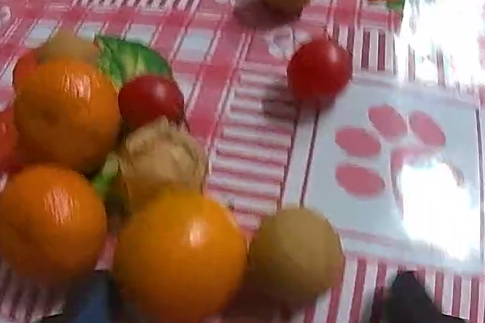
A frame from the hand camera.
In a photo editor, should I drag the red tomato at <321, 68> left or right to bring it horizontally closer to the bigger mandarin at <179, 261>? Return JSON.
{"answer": "left"}
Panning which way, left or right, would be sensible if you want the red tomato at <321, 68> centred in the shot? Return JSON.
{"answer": "right"}
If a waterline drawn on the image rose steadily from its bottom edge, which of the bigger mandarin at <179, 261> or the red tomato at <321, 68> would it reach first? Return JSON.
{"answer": "the bigger mandarin"}
